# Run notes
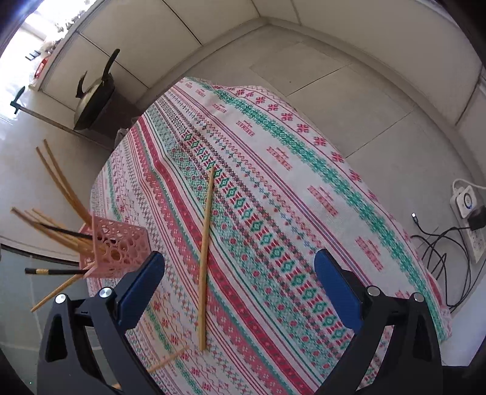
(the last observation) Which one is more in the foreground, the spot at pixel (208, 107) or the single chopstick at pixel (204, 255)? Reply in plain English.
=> In the comparison between the spot at pixel (208, 107) and the single chopstick at pixel (204, 255), the closer to the camera is the single chopstick at pixel (204, 255).
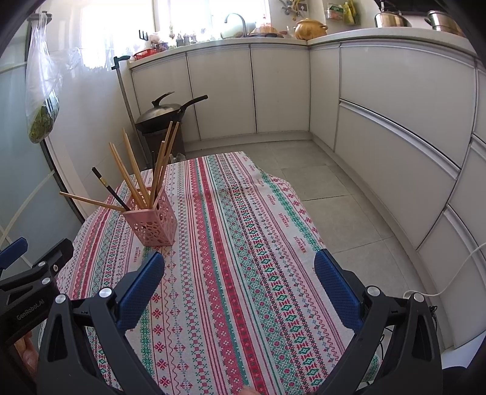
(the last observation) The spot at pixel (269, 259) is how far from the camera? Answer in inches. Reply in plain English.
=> The spot at pixel (269, 259) sits 11.9 inches from the camera.
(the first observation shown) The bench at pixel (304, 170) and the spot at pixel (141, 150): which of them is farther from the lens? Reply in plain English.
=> In terms of distance to the camera, between the bench at pixel (304, 170) and the spot at pixel (141, 150) the larger belongs to the spot at pixel (141, 150).
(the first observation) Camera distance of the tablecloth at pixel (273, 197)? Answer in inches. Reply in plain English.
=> Seen from the camera, the tablecloth at pixel (273, 197) lies at a depth of 7.7 inches.
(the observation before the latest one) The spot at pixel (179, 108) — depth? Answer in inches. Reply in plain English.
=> The camera depth at the spot at pixel (179, 108) is 12.6 inches.
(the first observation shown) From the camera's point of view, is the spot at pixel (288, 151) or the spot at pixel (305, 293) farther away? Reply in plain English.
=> Of the spot at pixel (305, 293) and the spot at pixel (288, 151), the more remote from the camera is the spot at pixel (288, 151).
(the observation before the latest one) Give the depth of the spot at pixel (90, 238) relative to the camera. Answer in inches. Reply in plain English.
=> Along the camera's viewing axis, the spot at pixel (90, 238) is 6.8 inches out.
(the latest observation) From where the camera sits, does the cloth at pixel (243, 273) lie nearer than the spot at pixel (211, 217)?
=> yep
